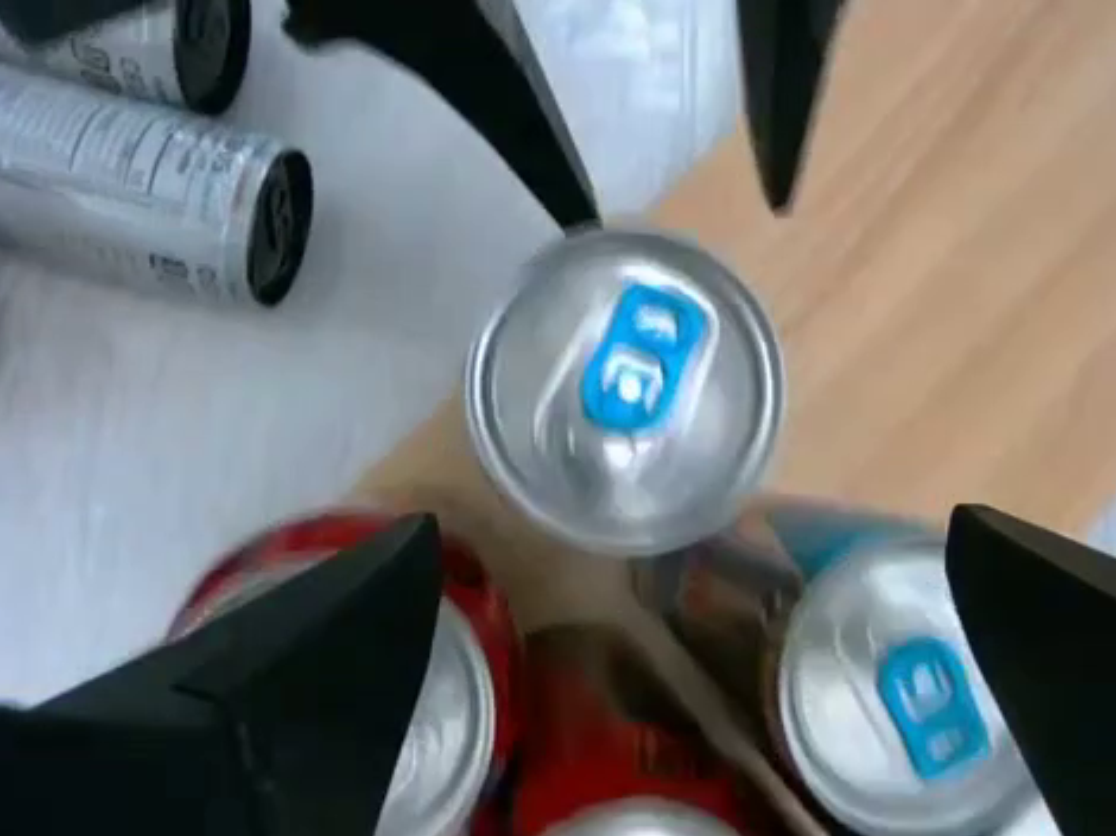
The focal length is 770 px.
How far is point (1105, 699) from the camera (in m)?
0.08
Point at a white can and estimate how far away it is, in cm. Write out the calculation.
Position in the image: (39, 167)
Endpoints: (50, 261), (96, 93)
Size in the image = sqrt((96 - 50)^2 + (261 - 93)^2) = 174 px
True size: about 5.2 cm
Distance from the camera = focal length * true size / size in the image = 770 * 5.2 / 174 = 23.0 cm
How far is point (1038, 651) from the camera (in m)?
0.09
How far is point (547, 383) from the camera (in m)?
0.12
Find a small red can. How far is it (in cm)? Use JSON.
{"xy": [466, 720], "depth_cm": 13.4}
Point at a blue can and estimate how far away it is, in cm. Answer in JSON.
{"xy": [803, 602], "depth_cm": 13.1}
